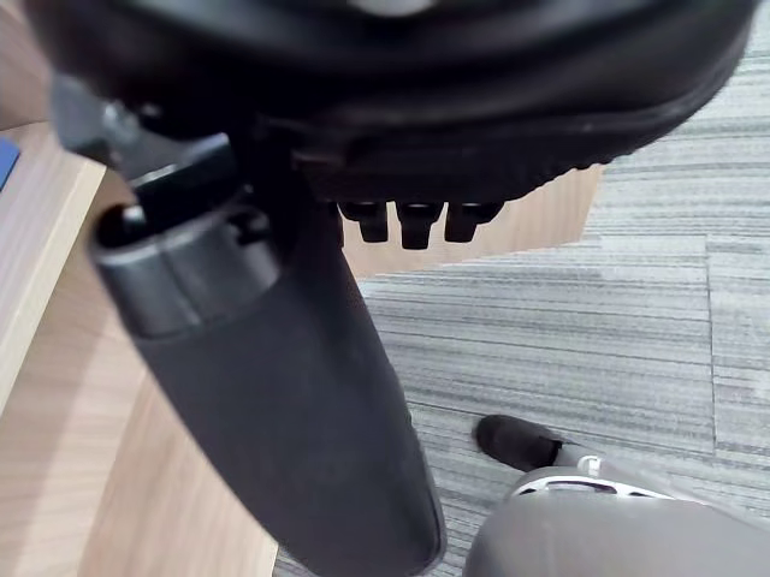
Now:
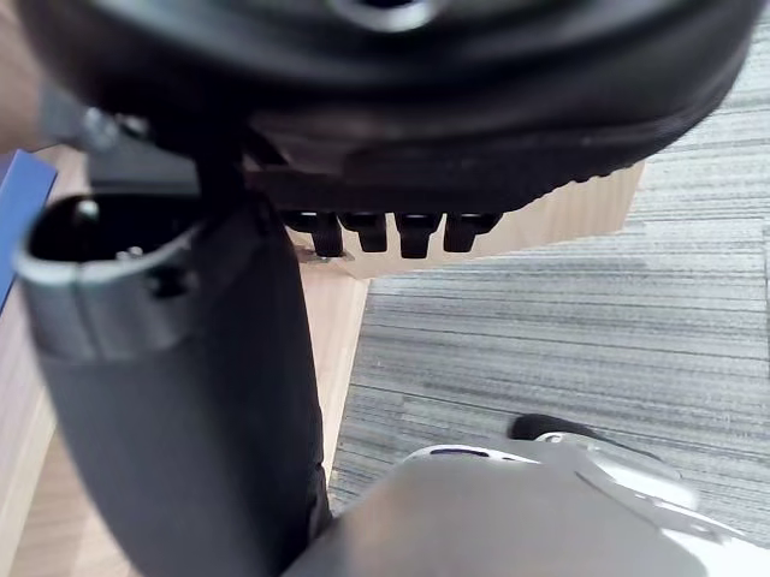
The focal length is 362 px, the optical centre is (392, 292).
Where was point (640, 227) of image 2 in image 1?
[596, 241]
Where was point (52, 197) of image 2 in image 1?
[15, 176]
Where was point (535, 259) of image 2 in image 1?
[501, 267]
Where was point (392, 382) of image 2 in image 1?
hidden
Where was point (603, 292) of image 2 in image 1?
[562, 300]
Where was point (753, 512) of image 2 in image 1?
hidden
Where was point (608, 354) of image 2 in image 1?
[566, 358]
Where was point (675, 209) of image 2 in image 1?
[628, 225]
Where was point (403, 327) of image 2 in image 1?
hidden
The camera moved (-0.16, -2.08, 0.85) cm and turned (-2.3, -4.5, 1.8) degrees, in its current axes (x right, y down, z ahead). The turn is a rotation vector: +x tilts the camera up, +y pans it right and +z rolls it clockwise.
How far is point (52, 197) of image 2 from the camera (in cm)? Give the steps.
Same point in image 1: (15, 176)
Lens distortion: too large to triangulate
Depth by eye ≈ 36.2 cm
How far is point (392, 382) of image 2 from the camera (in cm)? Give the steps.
Same point in image 1: hidden, so can't triangulate
Depth by eye ≈ 65.9 cm
